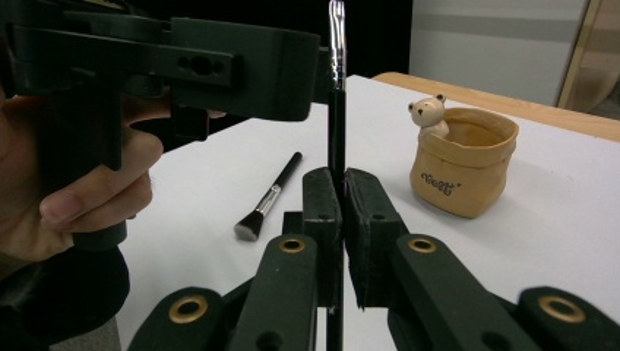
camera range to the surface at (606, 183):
29.7 centimeters
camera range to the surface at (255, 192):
37.4 centimeters
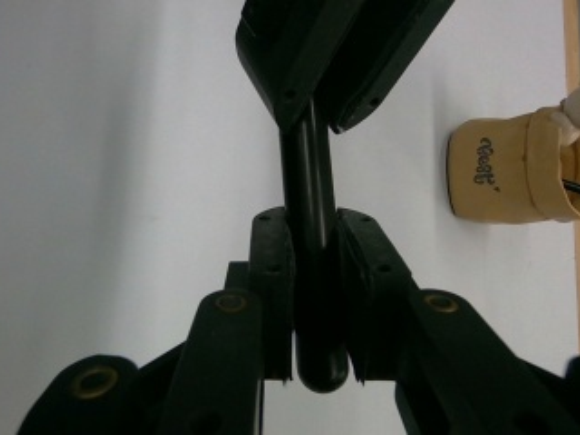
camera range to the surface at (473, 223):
31.9 centimeters
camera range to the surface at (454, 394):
5.1 centimeters
